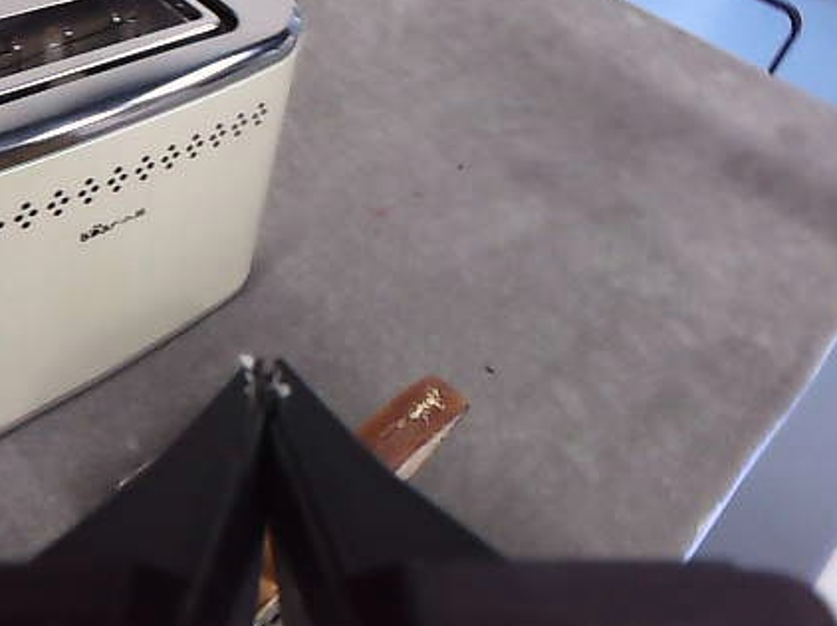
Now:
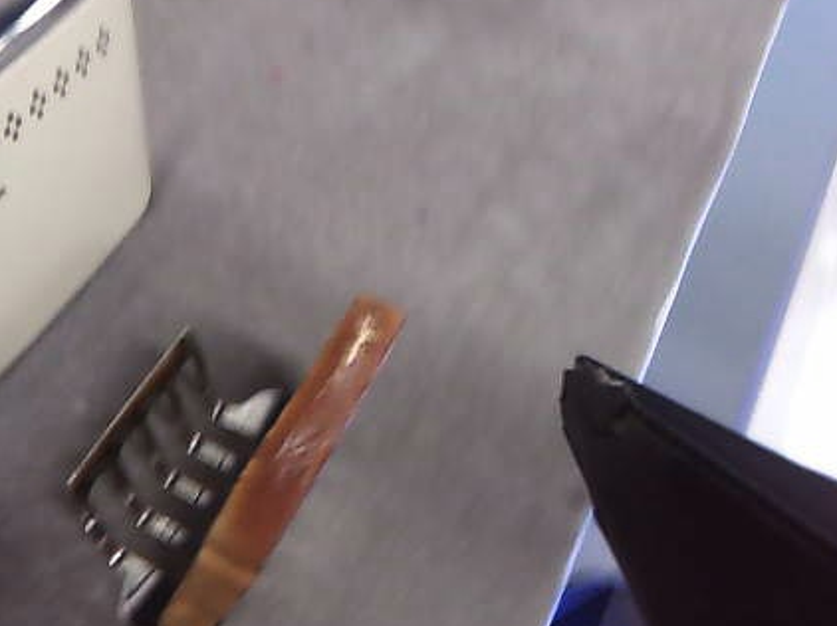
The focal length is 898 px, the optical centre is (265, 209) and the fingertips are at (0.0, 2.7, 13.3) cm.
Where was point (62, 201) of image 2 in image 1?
[181, 243]
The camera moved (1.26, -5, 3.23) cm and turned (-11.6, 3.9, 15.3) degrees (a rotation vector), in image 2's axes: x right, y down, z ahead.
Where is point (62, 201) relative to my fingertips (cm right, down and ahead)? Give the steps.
Same point in image 1: (181, 243)
Lens distortion: small
Corrected for the turn = (181, 243) rotated by (11.6, -3.9, -15.3) degrees = (106, 91)
Shift in y = 91 − 201 = -110 px
Pixels from centre = 91 − 209 = -118 px
Depth = (focal length × move down − pixels from centre × move ahead) ÷ shift = (898 × (-5) − (-118) × 3.23) ÷ (-110) = (-4490 − (-381.14)) ÷ (-110) = -4108.86 ÷ (-110) = 37.4 cm
Right of the camera = (x − centre x) × depth ÷ focal length = (62 − 265) × 37.4 ÷ 898 = -8.5 cm
Down from the camera = (y − centre y) × depth ÷ focal length = (201 − 209) × 37.4 ÷ 898 = -0.3 cm
From the fingertips = (right, down, depth) − fingertips = (-8.5, -0.3, 37.4) − (0.0, 2.7, 13.3) = (-8.5, -3.0, 24.1) cm
Would closing now pinch that exact spot? no
